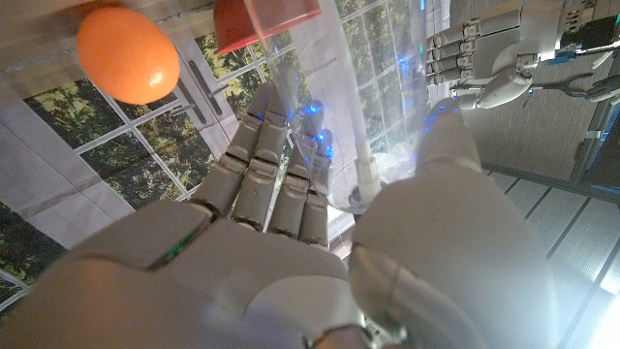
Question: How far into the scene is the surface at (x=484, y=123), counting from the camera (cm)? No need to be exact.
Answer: 178 centimetres

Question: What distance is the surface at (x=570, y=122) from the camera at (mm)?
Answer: 1381 millimetres

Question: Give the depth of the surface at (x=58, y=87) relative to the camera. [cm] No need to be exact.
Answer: 44 centimetres

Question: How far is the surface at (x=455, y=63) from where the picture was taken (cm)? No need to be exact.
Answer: 36 centimetres

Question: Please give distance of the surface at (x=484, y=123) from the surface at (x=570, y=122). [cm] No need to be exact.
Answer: 47 centimetres

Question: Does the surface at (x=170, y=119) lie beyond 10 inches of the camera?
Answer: yes

